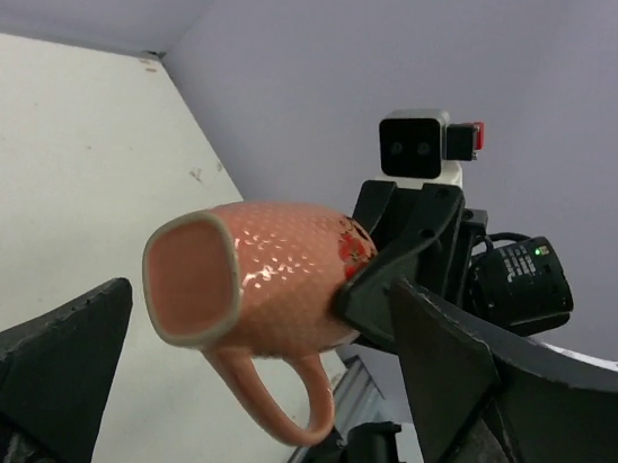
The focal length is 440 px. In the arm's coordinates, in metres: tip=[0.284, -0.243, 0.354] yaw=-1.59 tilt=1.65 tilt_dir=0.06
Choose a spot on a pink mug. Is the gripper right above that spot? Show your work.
Pink mug: at (241, 276)
Where the gripper would land: (214, 332)
Error right in the image ~ -0.002 m
Error up in the image ~ 0.016 m
Image right, in the arm's axes = (cos(yaw), sin(yaw)) = (cos(-1.59), sin(-1.59)) = (-0.019, -1.000)
Image up, in the arm's axes = (-sin(yaw), cos(yaw)) = (1.000, -0.019)
Move = error right * image right + error up * image up = -0.002 * (-0.019, -1.000) + 0.016 * (1.000, -0.019) = (0.016, 0.002) m
New position = tip + move = (0.284, -0.243) + (0.016, 0.002) = (0.300, -0.241) m
Distance to move = sqrt(0.016**2 + 0.002**2) = 0.016 m
Lined up (within 0.02 m)? 0.016 < 0.02, so yes
